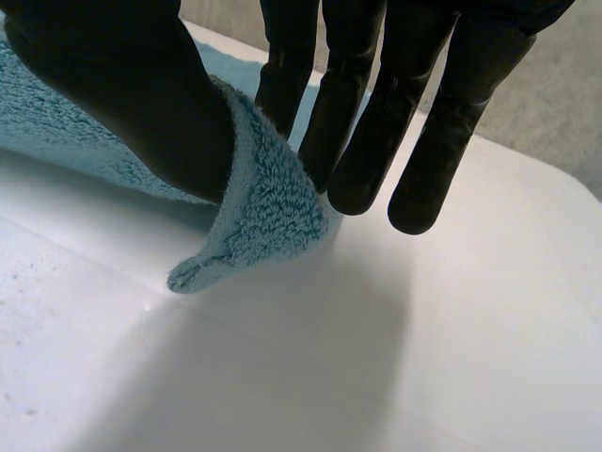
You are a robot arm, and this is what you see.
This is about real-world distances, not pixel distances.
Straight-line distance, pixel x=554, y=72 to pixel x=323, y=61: 0.333 m.
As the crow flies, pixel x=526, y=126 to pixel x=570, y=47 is 0.112 m.
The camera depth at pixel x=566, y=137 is 0.550 m.
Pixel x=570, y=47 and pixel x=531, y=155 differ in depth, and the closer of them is pixel x=570, y=47.
